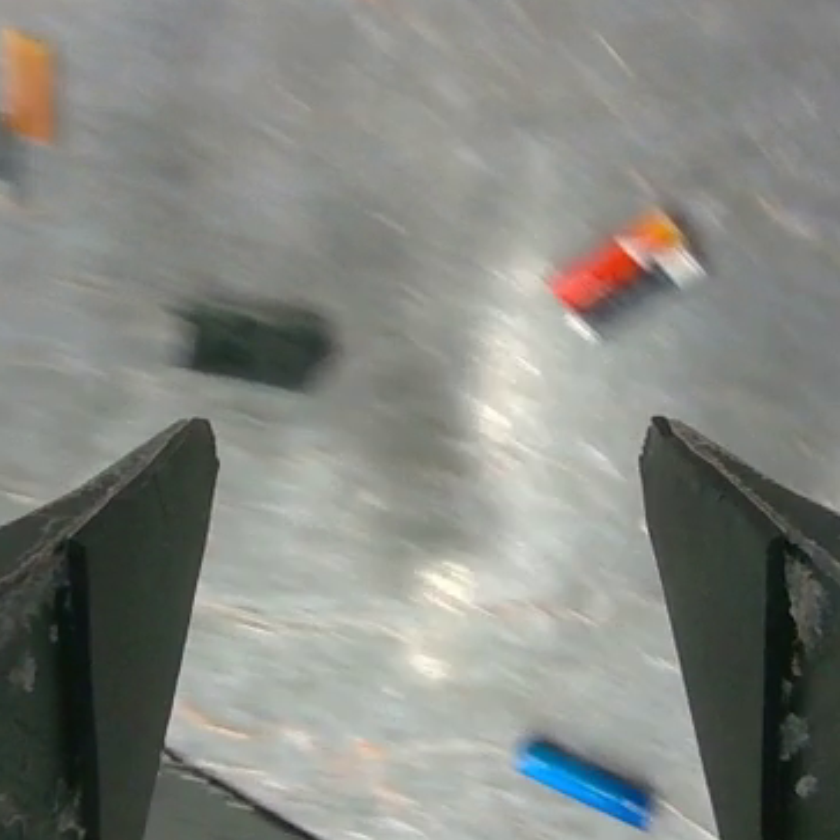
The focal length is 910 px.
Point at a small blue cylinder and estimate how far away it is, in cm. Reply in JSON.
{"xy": [542, 760], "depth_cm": 28.2}
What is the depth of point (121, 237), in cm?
36.2
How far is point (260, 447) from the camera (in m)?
0.33
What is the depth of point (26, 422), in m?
0.38
